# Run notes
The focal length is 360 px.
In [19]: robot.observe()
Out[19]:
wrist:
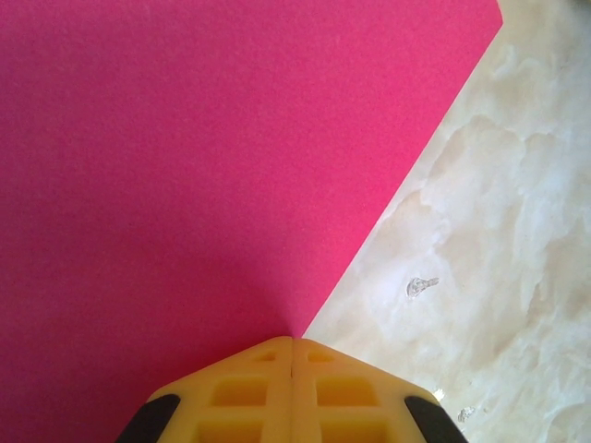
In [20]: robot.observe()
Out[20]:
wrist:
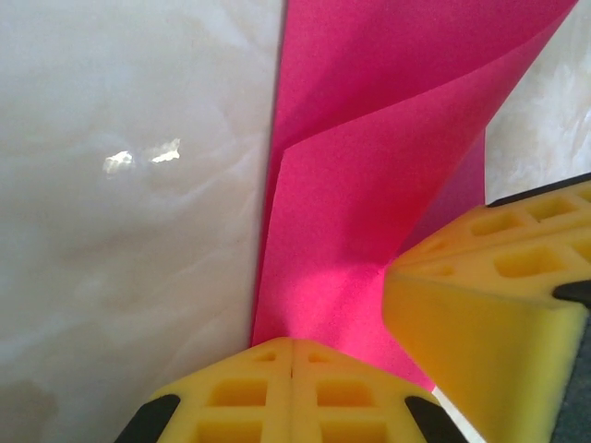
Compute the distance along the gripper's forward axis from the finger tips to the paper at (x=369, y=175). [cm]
3 centimeters
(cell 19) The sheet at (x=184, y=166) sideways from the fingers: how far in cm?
2 centimeters left
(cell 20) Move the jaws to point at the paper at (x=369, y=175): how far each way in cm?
2 centimeters right / 4 centimeters up
